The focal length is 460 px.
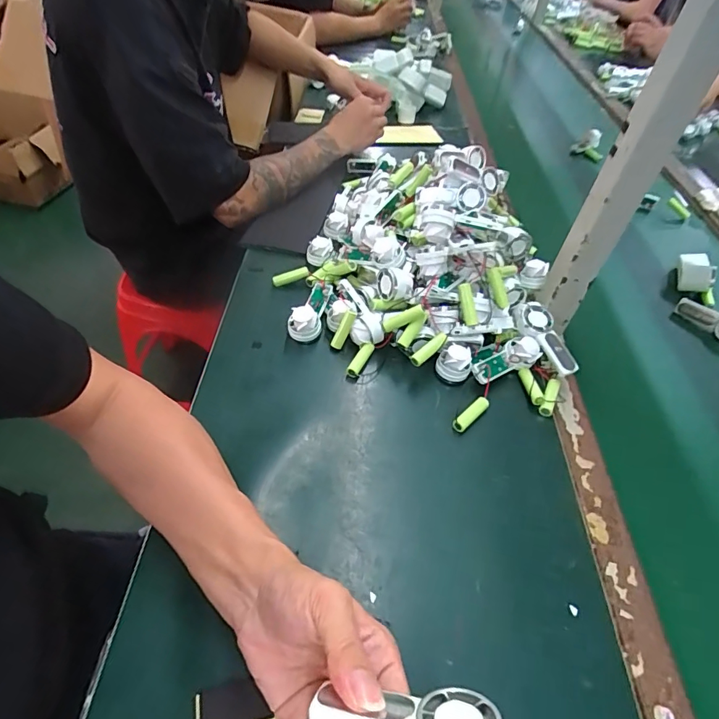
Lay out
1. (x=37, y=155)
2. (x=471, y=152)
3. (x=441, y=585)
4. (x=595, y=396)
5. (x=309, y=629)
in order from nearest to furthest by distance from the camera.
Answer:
(x=309, y=629), (x=441, y=585), (x=595, y=396), (x=471, y=152), (x=37, y=155)

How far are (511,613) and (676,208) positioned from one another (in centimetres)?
87.3

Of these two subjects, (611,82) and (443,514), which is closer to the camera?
(443,514)

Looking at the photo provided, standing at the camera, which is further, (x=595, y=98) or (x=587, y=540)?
(x=595, y=98)

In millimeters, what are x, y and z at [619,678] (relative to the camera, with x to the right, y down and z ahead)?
(204, 249, 360)

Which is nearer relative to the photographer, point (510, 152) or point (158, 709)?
point (158, 709)

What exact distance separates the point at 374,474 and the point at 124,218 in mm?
684

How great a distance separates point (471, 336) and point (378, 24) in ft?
4.743

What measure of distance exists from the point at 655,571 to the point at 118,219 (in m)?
0.980

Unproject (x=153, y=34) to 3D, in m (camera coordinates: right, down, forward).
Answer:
(-0.259, -0.409, 0.580)

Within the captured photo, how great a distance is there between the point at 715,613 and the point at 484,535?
294mm

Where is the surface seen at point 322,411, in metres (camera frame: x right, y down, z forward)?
(-0.040, 0.057, 0.506)

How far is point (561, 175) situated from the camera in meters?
1.145

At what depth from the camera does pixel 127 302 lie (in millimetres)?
1080

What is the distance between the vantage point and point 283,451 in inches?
18.29

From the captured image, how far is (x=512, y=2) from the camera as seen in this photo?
2114 millimetres

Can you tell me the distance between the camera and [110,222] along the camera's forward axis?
0.854 metres

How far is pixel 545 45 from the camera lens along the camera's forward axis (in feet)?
5.484

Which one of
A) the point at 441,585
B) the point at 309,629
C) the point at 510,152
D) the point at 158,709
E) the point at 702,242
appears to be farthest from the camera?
the point at 510,152

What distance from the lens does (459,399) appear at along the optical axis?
528 mm

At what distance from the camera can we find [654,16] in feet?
4.768

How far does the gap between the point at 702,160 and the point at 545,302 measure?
92.5 cm

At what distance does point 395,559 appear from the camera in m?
0.402
